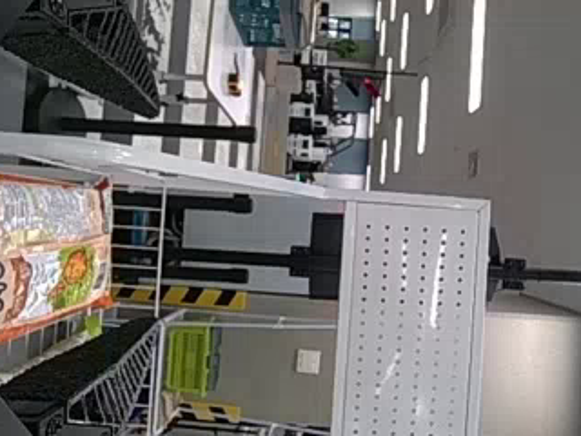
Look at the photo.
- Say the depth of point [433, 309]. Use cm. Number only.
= 51.1
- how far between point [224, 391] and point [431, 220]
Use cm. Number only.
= 206.9
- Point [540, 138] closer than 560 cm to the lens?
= Yes
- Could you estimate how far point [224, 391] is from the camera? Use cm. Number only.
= 224.6
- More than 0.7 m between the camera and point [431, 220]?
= No
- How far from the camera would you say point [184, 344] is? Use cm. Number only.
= 198.3
